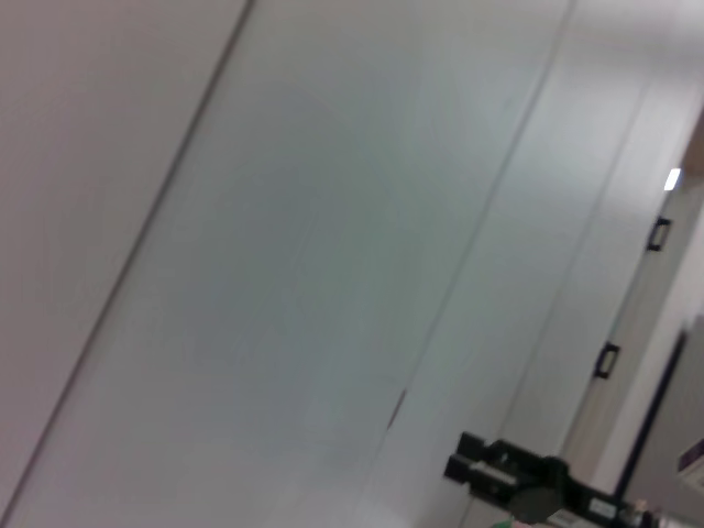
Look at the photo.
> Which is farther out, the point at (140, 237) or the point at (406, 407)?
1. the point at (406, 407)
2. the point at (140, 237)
1
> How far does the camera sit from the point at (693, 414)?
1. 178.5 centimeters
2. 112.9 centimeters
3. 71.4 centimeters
2
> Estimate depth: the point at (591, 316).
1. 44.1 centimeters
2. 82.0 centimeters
2
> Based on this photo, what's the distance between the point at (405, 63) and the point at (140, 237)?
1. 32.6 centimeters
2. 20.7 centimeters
2
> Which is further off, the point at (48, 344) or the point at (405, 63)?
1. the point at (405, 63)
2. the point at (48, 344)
1
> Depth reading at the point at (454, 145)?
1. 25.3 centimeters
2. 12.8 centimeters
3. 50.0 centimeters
3
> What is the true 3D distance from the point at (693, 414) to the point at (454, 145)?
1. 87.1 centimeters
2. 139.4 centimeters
1
